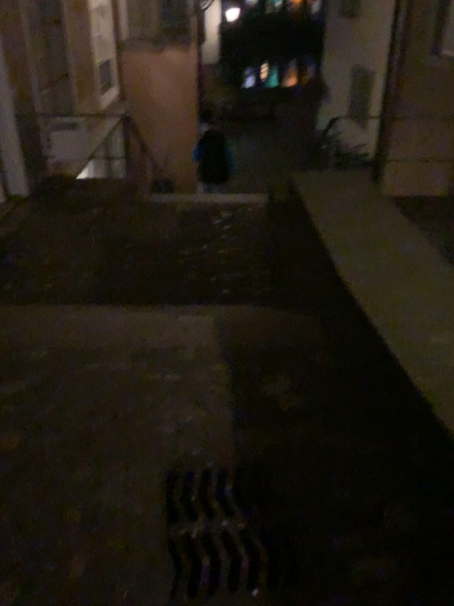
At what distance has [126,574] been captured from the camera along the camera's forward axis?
1458 millimetres

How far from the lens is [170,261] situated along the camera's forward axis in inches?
180

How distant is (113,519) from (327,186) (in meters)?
2.28

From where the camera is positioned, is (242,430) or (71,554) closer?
(71,554)

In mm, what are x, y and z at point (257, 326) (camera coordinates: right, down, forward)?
(147, 111, 2550)

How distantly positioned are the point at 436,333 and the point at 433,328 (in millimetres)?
30

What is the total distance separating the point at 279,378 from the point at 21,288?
2.64 meters

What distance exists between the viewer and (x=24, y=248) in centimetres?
481

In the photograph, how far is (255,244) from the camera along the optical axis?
490 cm

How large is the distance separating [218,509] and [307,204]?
70.3 inches

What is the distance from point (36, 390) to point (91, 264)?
254cm

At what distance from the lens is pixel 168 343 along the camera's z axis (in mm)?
2408

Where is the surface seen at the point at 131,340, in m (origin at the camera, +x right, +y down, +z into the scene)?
(-0.44, 0.17, 2.42)

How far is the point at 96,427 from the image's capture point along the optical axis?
193 cm

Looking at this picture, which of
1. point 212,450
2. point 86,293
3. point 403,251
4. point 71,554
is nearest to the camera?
point 71,554

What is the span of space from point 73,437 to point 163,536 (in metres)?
0.52

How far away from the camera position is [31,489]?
66.1 inches

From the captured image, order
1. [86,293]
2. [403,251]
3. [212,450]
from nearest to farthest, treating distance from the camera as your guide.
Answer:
[212,450] → [403,251] → [86,293]

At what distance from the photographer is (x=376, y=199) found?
306 cm

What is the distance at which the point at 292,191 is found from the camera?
10.3 feet

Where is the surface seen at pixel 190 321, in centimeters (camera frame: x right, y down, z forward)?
(-18, 9, 257)

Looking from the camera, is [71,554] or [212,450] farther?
[212,450]
